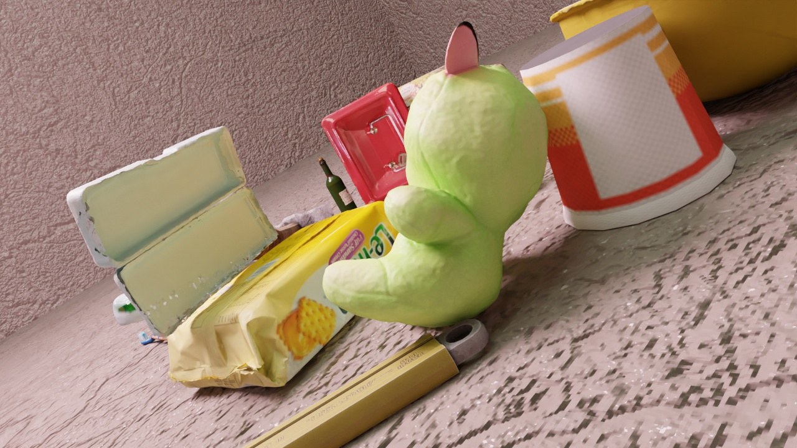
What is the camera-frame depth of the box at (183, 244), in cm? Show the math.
Edges: (96, 264), (253, 194)
Real size parallel to the image plane ≈ 15.5 cm
Size in the image = √((253 - 96)² + (264 - 194)²) = 172 px
Focal length ≈ 570 px
Depth = focal length × real size / size in the image = 570 × 15.5 / 172 = 51.4 cm
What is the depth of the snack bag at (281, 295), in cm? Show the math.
Edges: (171, 378), (383, 202)
Real size parallel to the image plane ≈ 25.9 cm
Size in the image = √((383 - 171)² + (378 - 202)²) = 276 px
Depth = focal length × real size / size in the image = 570 × 25.9 / 276 = 53.5 cm
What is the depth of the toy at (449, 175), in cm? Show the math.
Edges: (472, 26), (330, 302)
Real size parallel to the image plane ≈ 20.5 cm
Size in the image = √((472 - 330)² + (302 - 26)²) = 310 px
Depth = focal length × real size / size in the image = 570 × 20.5 / 310 = 37.7 cm
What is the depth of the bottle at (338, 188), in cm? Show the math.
Edges: (320, 157), (349, 210)
Real size parallel to the image plane ≈ 8.8 cm
Size in the image = √((349 - 320)² + (210 - 157)²) = 60 px
Depth = focal length × real size / size in the image = 570 × 8.8 / 60 = 83.6 cm
